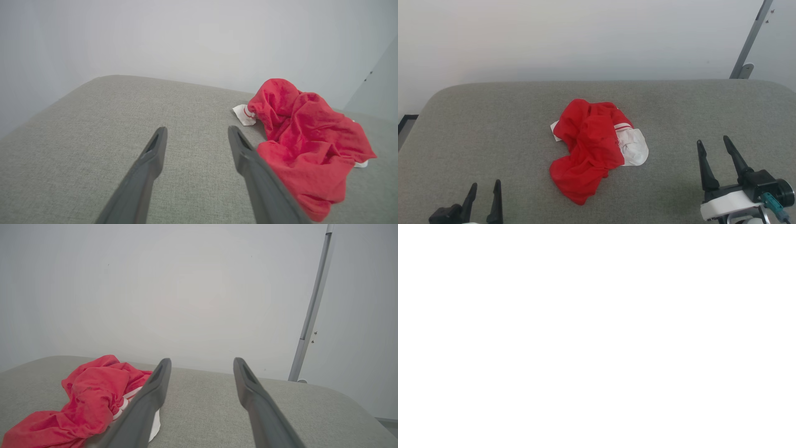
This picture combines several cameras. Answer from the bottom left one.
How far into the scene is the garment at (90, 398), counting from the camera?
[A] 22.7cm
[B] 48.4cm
A
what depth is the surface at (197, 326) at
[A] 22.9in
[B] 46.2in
A
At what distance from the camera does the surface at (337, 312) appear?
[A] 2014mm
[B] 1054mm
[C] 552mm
C
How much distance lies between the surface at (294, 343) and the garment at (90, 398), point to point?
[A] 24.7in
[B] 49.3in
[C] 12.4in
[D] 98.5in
A
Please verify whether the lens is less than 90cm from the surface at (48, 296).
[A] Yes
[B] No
A
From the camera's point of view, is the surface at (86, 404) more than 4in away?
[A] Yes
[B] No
A
